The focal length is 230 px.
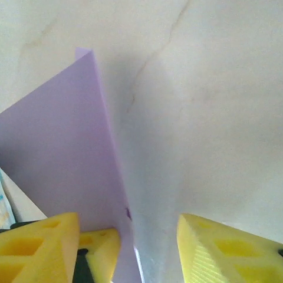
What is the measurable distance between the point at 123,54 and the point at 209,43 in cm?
6.0

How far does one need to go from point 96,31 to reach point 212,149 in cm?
11.9

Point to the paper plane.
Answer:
[57,153]

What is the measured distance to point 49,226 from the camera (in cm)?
7.7

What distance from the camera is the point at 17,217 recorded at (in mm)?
331

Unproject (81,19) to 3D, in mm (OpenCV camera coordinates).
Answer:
(-47, -95, 176)

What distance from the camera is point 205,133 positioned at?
0.447ft

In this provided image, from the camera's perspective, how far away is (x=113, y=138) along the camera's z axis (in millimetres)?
180

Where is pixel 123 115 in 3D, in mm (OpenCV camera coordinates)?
(-13, -19, 170)

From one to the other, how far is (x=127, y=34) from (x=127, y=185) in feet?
0.36

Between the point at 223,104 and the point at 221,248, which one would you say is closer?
the point at 221,248

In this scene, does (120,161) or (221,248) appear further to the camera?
(120,161)

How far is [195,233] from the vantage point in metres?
0.08

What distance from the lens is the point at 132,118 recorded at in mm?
166

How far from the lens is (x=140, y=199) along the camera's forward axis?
17.6 cm

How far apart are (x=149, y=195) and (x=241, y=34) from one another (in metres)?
0.12

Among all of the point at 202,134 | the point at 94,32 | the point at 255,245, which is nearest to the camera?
the point at 255,245

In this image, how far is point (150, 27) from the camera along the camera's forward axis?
0.14 m
